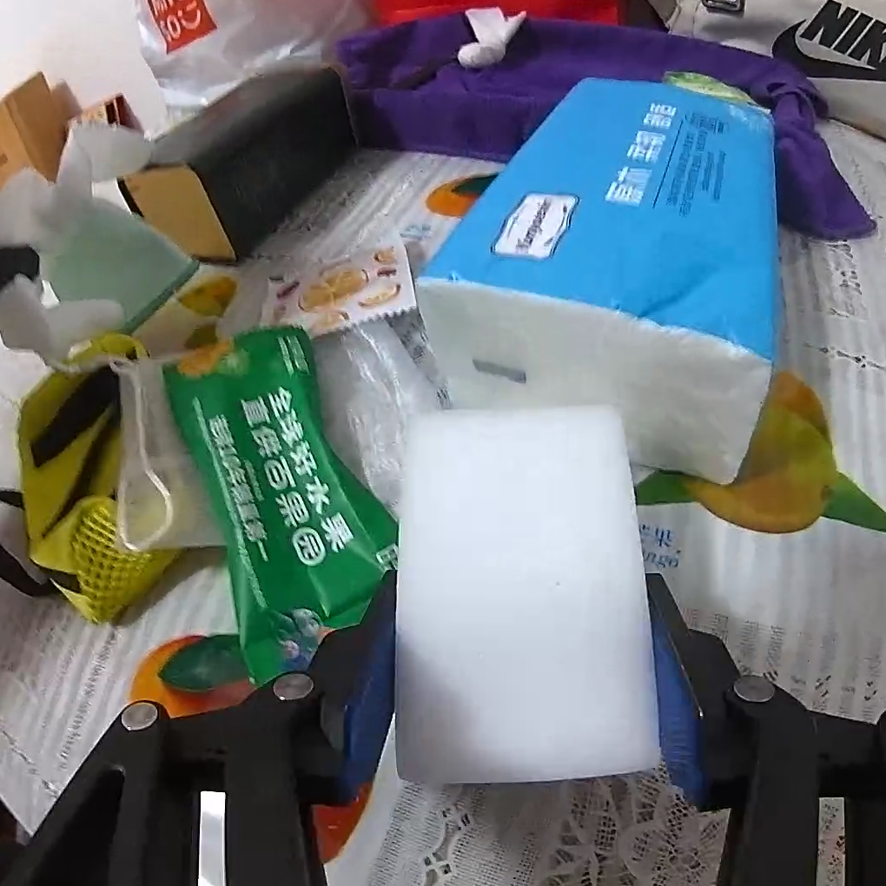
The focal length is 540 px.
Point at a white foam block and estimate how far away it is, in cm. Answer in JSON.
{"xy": [524, 636], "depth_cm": 9.9}
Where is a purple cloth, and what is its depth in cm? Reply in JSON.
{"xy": [413, 98], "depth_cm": 24.2}
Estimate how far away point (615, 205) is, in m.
0.128
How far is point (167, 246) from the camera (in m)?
0.176
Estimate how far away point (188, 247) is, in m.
0.227
